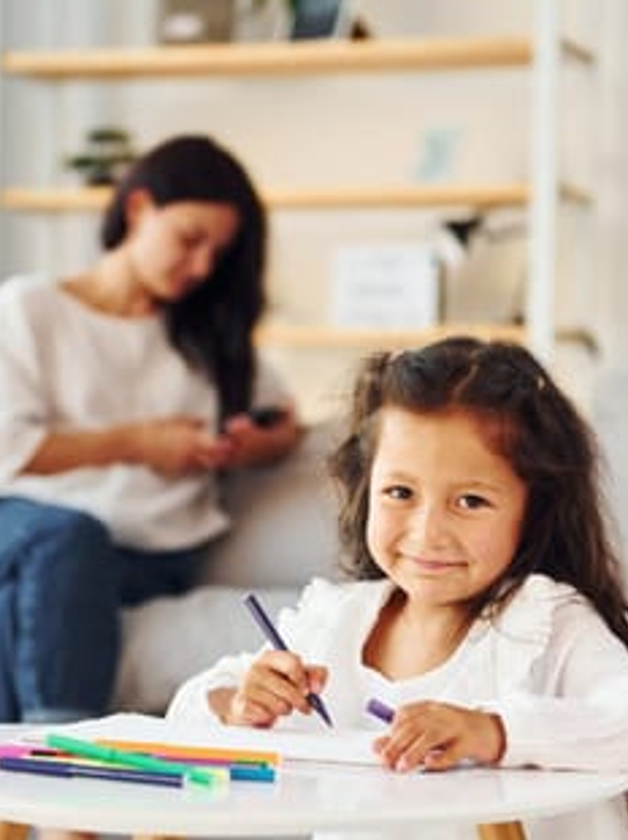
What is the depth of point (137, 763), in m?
1.383
